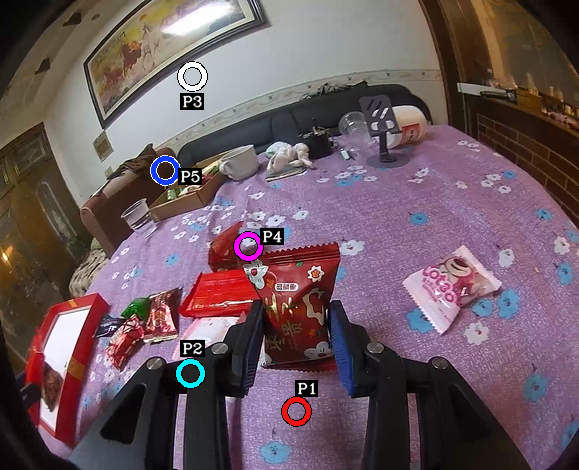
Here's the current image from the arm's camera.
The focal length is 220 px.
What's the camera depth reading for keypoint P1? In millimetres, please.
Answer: roughly 114 millimetres
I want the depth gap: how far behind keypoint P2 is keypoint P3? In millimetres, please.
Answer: roughly 1145 millimetres
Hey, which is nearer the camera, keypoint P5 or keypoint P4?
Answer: keypoint P4
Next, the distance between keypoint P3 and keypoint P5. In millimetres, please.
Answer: roughly 797 millimetres
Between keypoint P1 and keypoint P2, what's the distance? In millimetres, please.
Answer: roughly 89 millimetres
